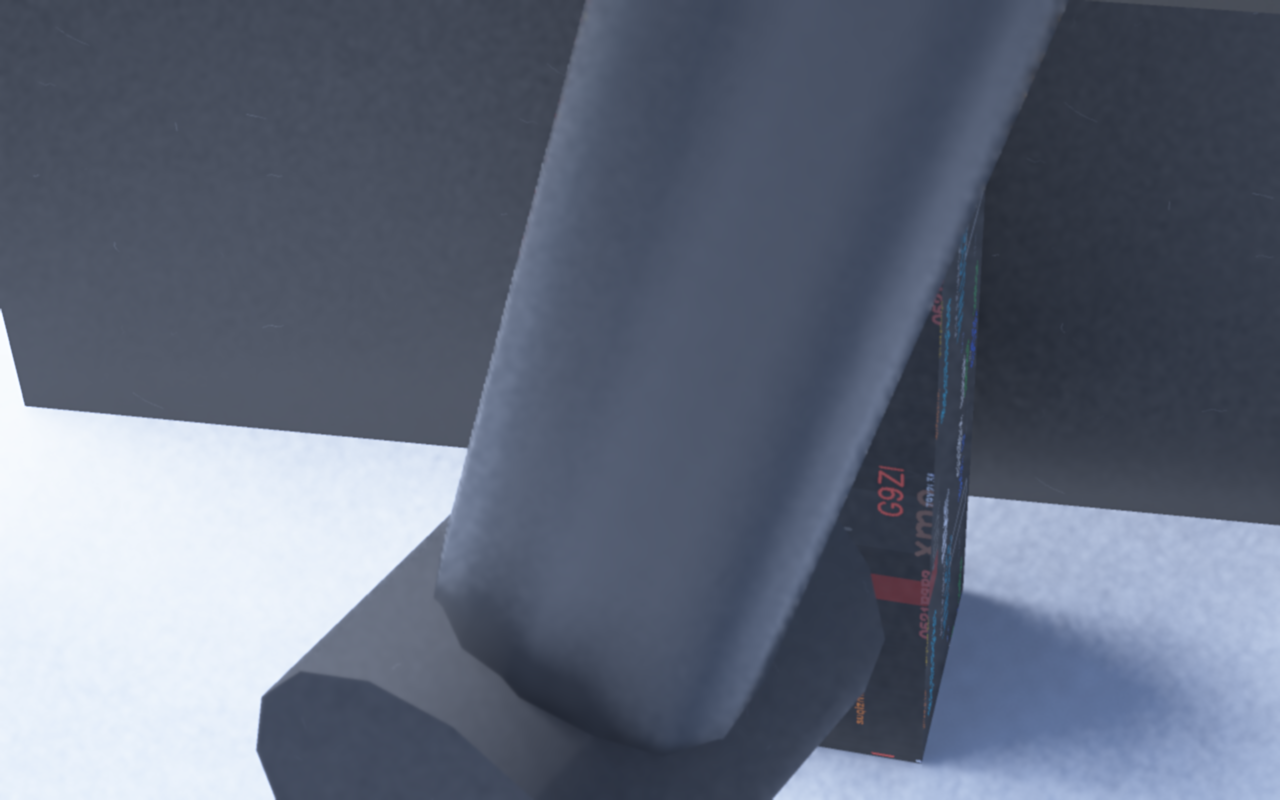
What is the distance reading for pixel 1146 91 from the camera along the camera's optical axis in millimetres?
718

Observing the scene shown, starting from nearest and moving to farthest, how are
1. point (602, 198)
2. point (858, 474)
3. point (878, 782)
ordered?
point (602, 198)
point (858, 474)
point (878, 782)

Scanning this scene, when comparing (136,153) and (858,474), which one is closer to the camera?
(858,474)

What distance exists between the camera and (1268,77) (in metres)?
0.709

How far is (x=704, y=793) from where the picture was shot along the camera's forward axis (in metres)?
0.491

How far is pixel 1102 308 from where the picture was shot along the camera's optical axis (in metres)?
0.767

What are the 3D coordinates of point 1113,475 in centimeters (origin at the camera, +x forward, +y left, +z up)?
(80.7, -12.9, -2.1)

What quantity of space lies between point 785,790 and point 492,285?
159 mm

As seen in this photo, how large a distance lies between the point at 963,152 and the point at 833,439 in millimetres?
62

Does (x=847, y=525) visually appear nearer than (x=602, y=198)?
No

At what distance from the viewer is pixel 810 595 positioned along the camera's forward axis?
0.508m

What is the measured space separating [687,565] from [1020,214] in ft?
1.097

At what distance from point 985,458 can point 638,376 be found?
418mm

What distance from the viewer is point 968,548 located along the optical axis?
31.79 inches

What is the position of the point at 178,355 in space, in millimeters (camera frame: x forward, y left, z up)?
(838, 131, 13)

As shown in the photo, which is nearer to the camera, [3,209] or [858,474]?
[858,474]

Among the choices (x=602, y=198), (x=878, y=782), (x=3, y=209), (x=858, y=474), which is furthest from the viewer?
(x=3, y=209)

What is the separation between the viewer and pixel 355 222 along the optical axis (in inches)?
31.15

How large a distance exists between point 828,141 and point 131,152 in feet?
1.497

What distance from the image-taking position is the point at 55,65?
77.2cm

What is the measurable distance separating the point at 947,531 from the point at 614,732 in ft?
0.883

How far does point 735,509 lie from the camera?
42.6 cm

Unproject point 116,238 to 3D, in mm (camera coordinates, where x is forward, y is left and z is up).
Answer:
(811, 144, 44)
